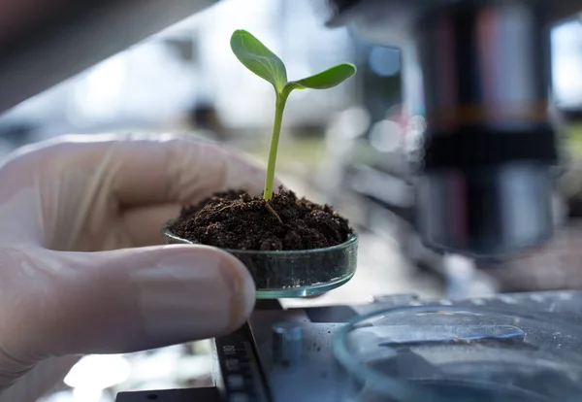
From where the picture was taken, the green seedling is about 9.2 inches away.
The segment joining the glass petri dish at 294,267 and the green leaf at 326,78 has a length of 2.1 inches.
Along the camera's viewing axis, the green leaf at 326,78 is 8.6 inches out.
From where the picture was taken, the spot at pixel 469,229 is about 10.1 inches away.
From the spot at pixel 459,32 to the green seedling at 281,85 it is 2.6 inches.
